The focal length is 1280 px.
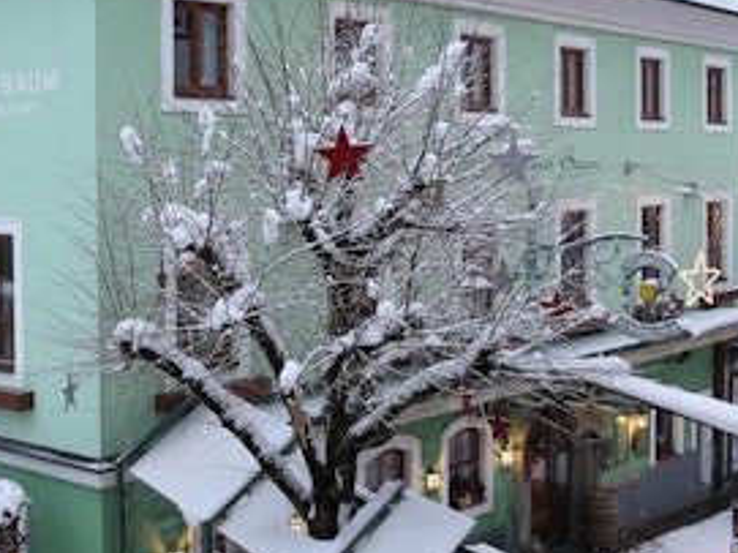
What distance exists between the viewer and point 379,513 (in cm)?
1308

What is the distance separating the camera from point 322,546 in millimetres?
12763

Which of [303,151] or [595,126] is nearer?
[303,151]

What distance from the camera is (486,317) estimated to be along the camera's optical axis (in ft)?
45.1

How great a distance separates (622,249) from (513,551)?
6116 mm

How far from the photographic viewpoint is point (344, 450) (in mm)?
12747

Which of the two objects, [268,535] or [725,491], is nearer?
[268,535]

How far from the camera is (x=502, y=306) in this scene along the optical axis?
1220cm

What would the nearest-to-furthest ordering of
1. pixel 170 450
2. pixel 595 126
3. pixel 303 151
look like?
pixel 303 151 → pixel 170 450 → pixel 595 126

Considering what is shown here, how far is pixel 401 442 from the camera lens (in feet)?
58.7

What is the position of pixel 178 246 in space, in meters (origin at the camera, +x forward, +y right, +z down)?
(11.64, -1.74, -0.27)

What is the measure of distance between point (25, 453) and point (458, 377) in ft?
17.7

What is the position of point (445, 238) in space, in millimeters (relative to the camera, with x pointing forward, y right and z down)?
(13043, 748, -388)

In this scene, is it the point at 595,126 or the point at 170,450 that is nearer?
the point at 170,450

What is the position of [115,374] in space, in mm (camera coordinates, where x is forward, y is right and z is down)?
(14155, -2822, 1094)

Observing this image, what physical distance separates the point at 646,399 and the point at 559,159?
15.6 ft

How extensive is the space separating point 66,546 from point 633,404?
10.8 m

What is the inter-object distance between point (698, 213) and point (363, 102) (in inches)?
555

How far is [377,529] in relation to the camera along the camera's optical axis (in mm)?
13007

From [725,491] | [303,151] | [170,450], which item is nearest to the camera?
[303,151]

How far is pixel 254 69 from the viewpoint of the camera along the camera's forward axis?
15263 mm

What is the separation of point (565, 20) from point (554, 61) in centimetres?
72

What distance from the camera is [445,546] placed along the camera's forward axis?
12.7 meters
